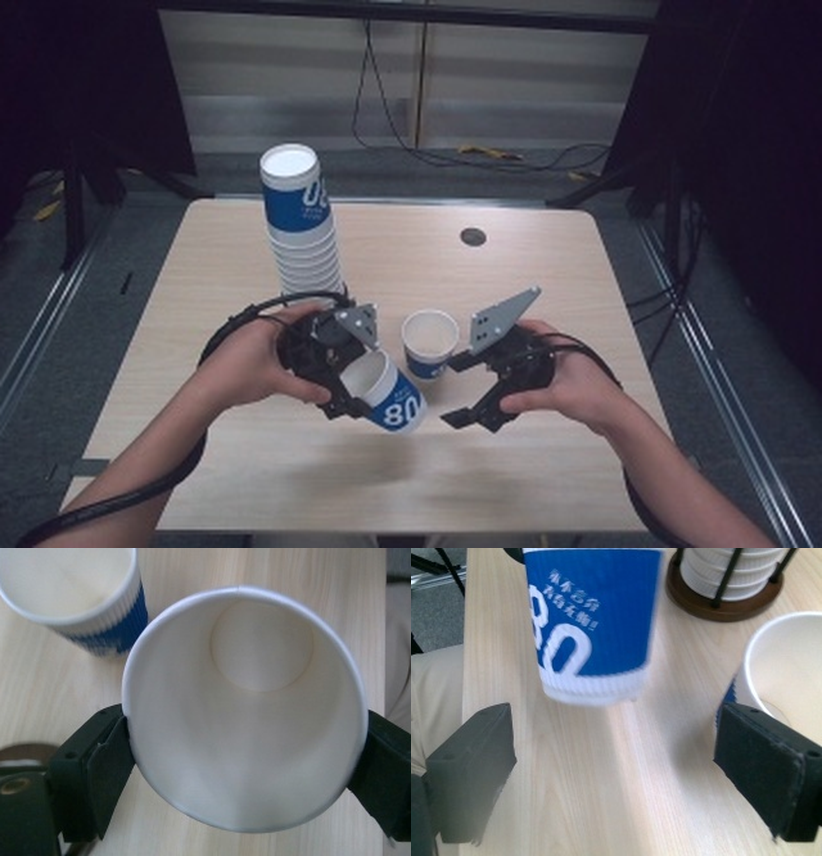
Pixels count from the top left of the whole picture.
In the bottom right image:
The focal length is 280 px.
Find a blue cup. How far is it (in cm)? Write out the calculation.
Pixel: (595, 619)
Endpoints: (533, 627), (651, 627)
Apparent size = 651 - 533 = 118 px
Physical size ≈ 5.4 cm
Depth = focal length × physical size / apparent size = 280 × 5.4 / 118 = 12.8 cm
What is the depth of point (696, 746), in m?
0.216
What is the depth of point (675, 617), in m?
0.268
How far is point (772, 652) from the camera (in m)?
0.170
